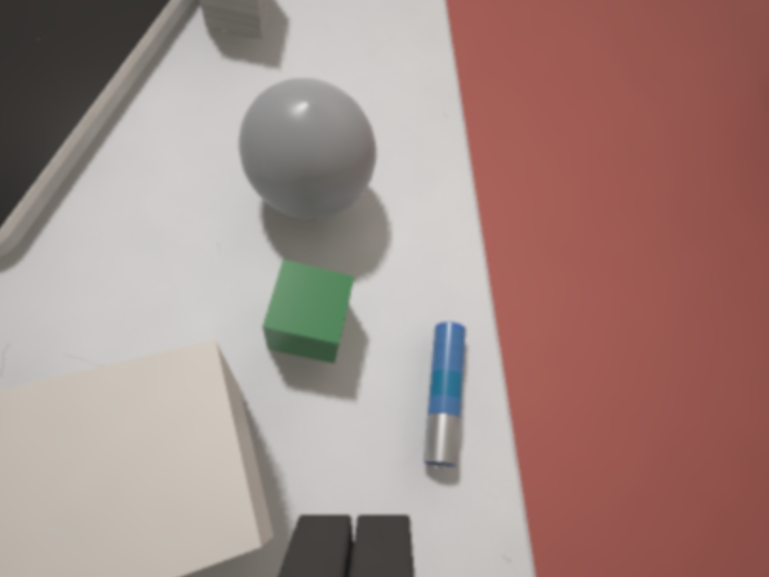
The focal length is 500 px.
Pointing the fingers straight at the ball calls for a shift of 2 centimeters left and 6 centimeters up.
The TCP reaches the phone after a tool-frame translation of 12 centimeters left, 8 centimeters up and 12 centimeters forward.
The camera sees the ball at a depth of 14 centimeters.
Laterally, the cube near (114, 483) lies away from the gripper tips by 5 centimeters left.
